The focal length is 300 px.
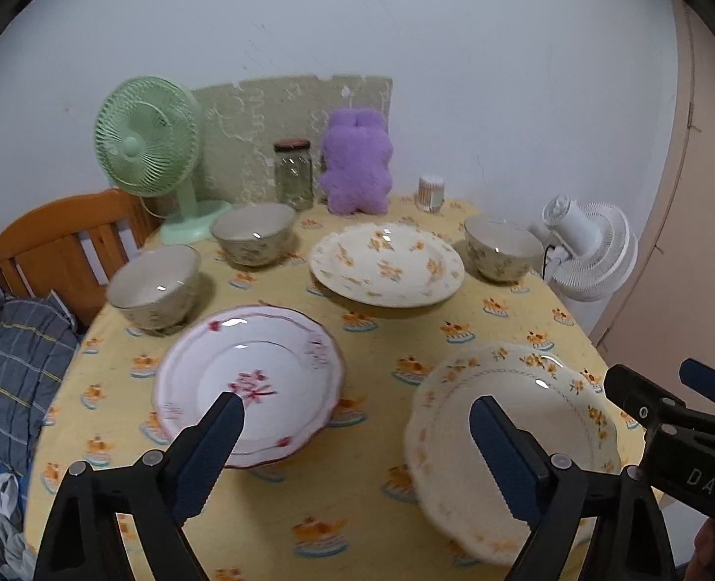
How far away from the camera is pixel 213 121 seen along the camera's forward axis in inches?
20.43

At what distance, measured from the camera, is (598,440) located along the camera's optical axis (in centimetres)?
19.3

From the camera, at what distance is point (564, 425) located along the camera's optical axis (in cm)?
22.4

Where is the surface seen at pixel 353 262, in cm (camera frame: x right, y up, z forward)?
(-0.6, 4.0, 43.4)

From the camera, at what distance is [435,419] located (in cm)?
23.0

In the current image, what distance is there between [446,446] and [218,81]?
71.4cm

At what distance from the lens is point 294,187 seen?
55.1 centimetres

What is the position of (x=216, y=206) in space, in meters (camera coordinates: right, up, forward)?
(-0.292, 0.179, 0.567)

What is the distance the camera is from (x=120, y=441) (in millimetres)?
198

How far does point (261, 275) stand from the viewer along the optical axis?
1.365 feet

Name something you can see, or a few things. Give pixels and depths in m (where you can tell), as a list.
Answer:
- wooden headboard (53, 248)
- purple plush toy (357, 164): 0.531 m
- green fan (149, 140): 0.329 m
- glass jar (294, 175)
- small white container (431, 194): 0.593 m
- pink-rimmed plate (250, 381): 0.268 m

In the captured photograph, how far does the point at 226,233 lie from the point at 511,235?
1.448 ft

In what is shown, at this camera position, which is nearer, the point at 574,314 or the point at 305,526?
the point at 305,526

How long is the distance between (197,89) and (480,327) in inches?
27.02

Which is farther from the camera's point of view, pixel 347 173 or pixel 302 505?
pixel 347 173

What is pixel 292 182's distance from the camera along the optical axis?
54.3 centimetres

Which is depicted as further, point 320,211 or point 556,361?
point 320,211

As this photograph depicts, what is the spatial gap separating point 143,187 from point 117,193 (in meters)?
0.245
